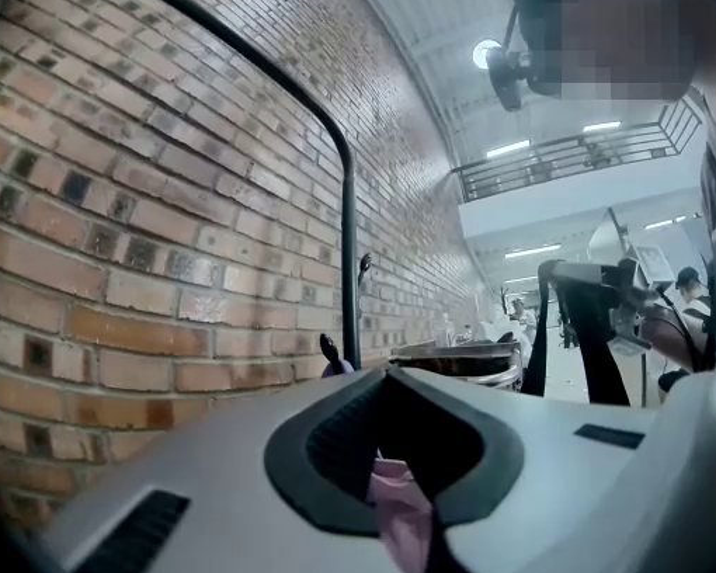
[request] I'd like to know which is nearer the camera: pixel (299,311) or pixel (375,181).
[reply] It looks like pixel (299,311) is nearer.
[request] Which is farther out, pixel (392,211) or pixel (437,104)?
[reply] Pixel (437,104) lies farther out.
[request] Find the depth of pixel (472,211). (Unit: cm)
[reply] I'd say 325.3 cm.
